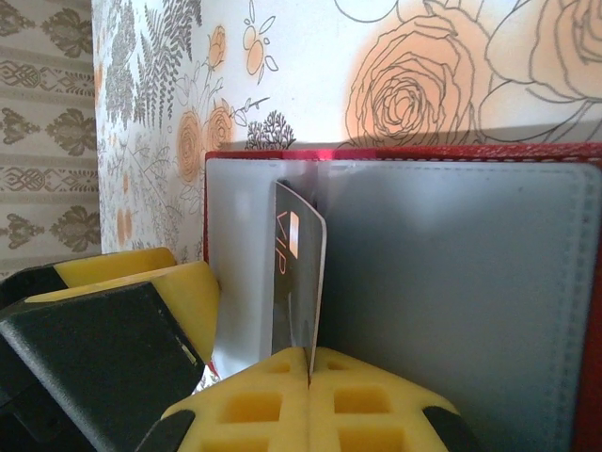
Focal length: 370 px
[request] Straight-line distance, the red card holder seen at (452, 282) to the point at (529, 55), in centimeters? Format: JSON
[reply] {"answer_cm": 4.3}
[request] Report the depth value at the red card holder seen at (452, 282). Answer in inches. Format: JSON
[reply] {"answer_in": 2.9}
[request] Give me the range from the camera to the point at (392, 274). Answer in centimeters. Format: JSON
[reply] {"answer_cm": 8.5}
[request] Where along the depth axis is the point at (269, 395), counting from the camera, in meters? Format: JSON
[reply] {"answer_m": 0.071}
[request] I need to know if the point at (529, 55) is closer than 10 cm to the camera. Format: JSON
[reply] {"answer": true}
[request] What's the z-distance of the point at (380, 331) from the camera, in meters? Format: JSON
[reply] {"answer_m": 0.089}
